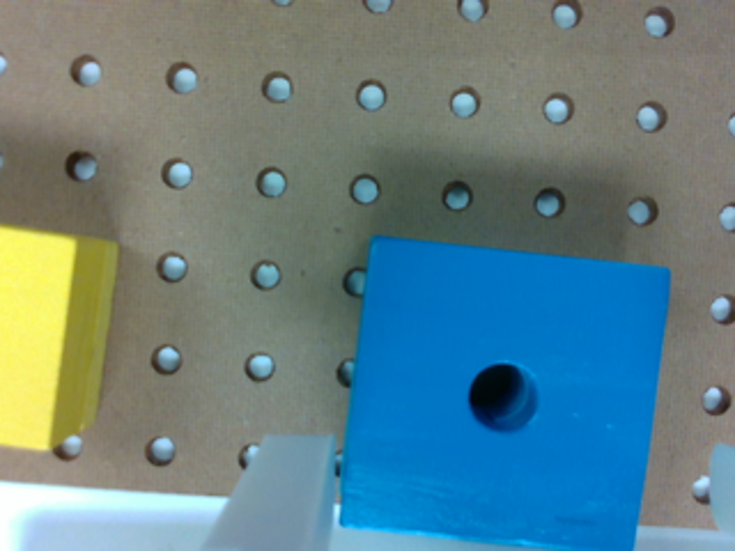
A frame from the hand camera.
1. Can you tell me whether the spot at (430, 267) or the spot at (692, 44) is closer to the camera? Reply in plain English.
For the spot at (430, 267) versus the spot at (692, 44), closer to the camera is the spot at (430, 267).
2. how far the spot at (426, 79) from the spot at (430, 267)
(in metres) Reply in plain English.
The real-world distance between the spot at (426, 79) and the spot at (430, 267) is approximately 0.059 m.
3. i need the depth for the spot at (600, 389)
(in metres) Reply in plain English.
Along the camera's viewing axis, the spot at (600, 389) is 0.163 m out.
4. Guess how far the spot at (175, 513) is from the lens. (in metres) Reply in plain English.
The distance from the camera to the spot at (175, 513) comes out to 0.196 m.
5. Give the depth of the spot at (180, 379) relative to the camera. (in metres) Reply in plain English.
From where the picture was taken, the spot at (180, 379) is about 0.193 m away.
